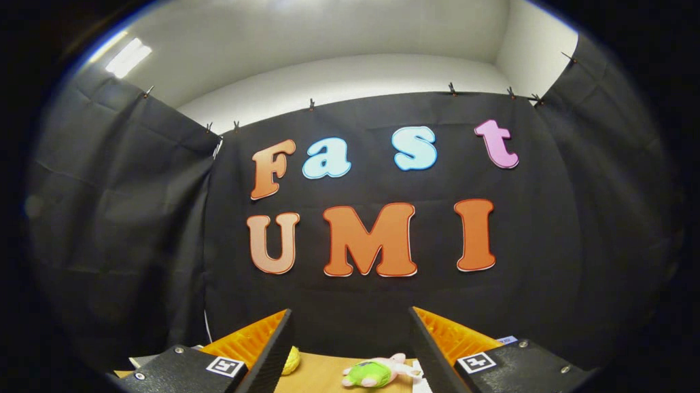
Input: Range to the spot at (388,151), in centimeters?
Output: 95.2 cm
Input: Depth of the spot at (286,61) from the viewer, in centimeters?
Output: 202.4 cm
Input: Where along the depth axis is the spot at (321,206), counting from the camera, in centimeters?
Output: 94.3 cm
Input: what is distance of the spot at (255,213) to the camera
Measure in centimeters.
Output: 104.1 cm
Input: Find the real distance, not the image one, between the spot at (431,140) and the spot at (335,203). Measure in centimeters.
Output: 53.1 cm
Input: How do the spot at (242,132) and the spot at (335,203) compare, which is closer to the camera?
Output: The spot at (335,203)
